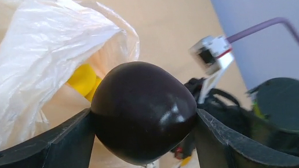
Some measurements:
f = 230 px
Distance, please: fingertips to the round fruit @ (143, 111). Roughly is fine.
About 1 inch
